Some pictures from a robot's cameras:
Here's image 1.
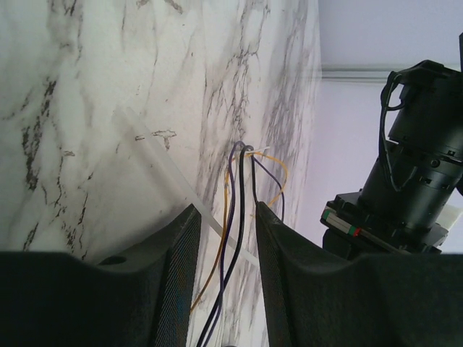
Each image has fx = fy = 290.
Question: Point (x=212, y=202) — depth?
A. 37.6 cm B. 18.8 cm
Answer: B. 18.8 cm

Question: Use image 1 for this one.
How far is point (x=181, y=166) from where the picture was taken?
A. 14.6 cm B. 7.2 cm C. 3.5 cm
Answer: A. 14.6 cm

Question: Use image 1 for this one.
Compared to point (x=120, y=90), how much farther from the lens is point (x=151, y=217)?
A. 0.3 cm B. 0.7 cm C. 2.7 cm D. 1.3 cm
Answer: C. 2.7 cm

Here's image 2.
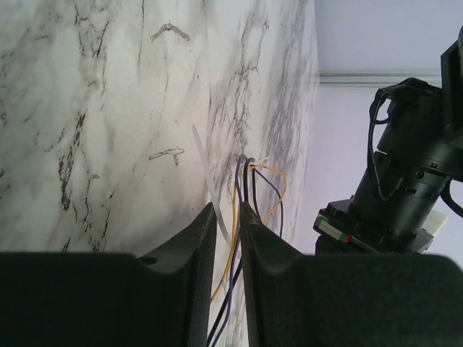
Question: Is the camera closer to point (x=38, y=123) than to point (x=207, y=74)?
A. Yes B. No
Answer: A. Yes

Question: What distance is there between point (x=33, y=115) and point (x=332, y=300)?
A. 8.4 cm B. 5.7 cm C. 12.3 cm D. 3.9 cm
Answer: A. 8.4 cm

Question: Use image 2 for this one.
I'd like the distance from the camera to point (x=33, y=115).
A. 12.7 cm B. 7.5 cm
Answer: B. 7.5 cm

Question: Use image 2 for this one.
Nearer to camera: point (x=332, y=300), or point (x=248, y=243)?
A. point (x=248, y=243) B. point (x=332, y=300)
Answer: B. point (x=332, y=300)

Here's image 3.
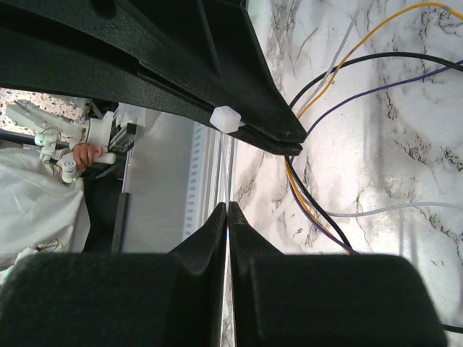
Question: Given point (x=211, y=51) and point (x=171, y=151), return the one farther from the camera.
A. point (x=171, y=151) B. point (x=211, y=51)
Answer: A. point (x=171, y=151)

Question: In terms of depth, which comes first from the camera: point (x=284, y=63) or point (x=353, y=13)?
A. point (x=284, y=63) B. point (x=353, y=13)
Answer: B. point (x=353, y=13)

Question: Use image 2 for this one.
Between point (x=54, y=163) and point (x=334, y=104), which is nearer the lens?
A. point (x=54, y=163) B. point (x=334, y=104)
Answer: A. point (x=54, y=163)

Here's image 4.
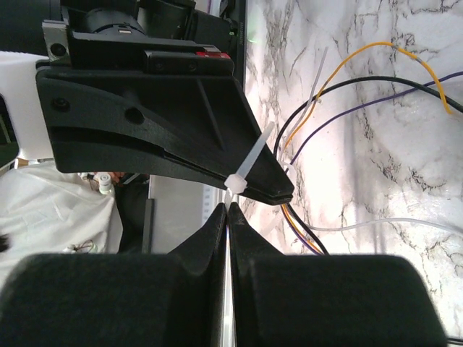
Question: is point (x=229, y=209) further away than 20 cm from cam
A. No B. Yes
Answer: A. No

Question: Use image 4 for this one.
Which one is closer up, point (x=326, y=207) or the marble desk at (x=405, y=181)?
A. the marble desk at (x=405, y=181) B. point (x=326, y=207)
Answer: A. the marble desk at (x=405, y=181)

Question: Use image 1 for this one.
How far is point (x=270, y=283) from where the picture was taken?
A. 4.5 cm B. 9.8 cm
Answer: B. 9.8 cm

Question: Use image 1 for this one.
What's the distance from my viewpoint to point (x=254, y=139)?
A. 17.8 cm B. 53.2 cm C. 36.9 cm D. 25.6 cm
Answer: D. 25.6 cm

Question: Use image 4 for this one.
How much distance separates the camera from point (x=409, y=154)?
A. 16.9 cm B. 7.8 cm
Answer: A. 16.9 cm

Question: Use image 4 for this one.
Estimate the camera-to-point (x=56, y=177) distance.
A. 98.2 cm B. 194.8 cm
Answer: A. 98.2 cm

